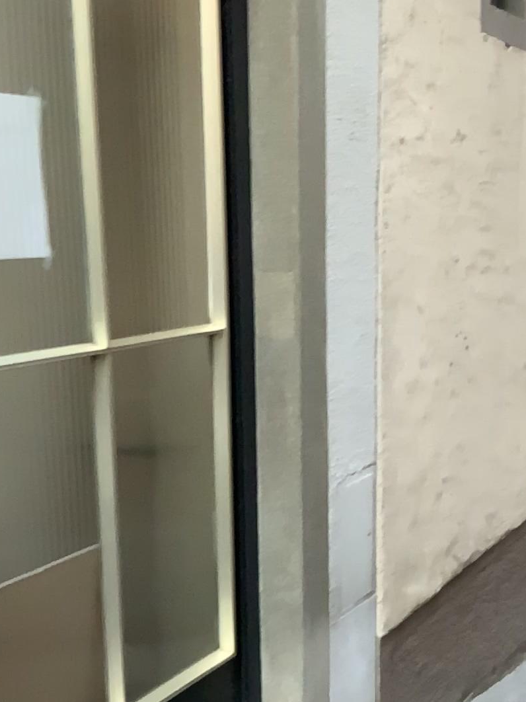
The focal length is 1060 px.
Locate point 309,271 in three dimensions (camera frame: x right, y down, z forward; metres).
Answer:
(0.12, -0.20, 2.72)

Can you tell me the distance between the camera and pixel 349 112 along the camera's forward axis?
2741 millimetres

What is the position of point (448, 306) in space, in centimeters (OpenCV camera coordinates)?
(59, -14, 339)

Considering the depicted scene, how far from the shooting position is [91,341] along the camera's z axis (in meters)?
2.23

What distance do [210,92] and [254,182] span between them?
10.6 inches

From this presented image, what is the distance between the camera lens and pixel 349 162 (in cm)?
277

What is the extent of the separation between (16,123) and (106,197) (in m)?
0.71

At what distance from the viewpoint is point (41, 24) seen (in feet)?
7.61

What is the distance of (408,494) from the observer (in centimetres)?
318

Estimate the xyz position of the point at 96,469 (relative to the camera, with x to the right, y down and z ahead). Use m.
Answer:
(-0.35, 0.25, 2.27)

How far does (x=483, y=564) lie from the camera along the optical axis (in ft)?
12.7

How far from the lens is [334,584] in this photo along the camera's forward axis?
284 centimetres

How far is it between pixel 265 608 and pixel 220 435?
0.49 m

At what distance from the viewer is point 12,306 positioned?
2.26m

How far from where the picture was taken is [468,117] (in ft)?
11.5
